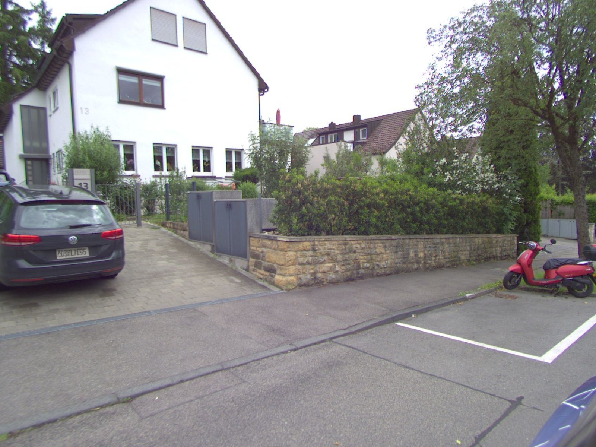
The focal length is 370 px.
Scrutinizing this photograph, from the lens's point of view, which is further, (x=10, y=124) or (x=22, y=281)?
(x=10, y=124)

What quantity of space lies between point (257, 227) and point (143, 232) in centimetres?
406

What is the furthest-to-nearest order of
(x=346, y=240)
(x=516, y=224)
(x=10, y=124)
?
1. (x=10, y=124)
2. (x=516, y=224)
3. (x=346, y=240)

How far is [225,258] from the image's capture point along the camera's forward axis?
834 centimetres

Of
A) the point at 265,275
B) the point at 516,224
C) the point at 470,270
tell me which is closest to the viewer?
the point at 265,275

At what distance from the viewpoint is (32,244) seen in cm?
473

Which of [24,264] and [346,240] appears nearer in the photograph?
[24,264]

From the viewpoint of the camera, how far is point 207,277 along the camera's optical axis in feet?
23.0

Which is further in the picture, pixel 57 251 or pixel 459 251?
pixel 459 251

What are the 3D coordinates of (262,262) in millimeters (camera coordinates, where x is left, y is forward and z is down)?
(706, 7354, 756)

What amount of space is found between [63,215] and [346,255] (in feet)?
17.3

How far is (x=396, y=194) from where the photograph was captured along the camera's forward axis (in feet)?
31.9

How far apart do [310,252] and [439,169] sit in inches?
478

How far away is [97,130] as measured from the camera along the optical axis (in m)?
14.4

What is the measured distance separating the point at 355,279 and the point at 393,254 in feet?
4.97

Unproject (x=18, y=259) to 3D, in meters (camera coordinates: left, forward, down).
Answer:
(3.68, 4.68, 0.45)

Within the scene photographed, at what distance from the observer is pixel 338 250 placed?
25.3ft

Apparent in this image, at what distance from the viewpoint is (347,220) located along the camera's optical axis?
8649 mm

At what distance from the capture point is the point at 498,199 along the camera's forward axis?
1442 centimetres

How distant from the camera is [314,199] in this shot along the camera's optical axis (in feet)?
24.9

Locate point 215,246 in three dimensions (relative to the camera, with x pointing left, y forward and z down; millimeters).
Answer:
(1969, 8692, 515)

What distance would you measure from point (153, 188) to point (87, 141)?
2.65 meters

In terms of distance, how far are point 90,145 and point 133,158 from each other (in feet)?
12.3
